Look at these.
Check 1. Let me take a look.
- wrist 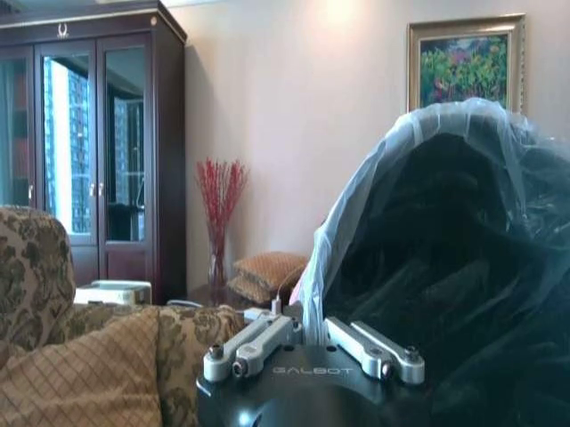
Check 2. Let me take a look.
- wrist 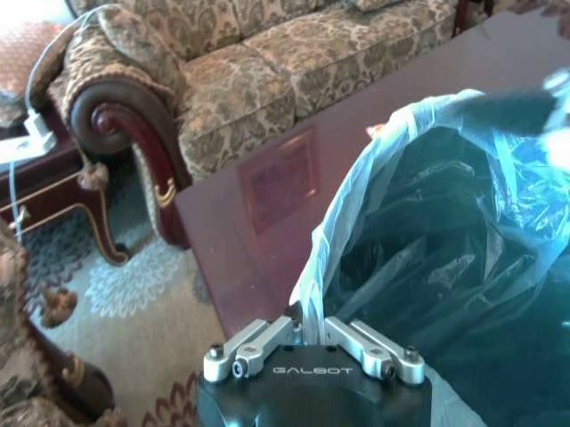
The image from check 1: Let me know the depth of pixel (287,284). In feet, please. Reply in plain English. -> Pixel (287,284) sits about 5.6 ft away.
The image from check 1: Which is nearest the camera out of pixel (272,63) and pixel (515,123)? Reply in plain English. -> That would be pixel (515,123).
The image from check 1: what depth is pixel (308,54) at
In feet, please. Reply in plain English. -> Close to 7.5 ft.
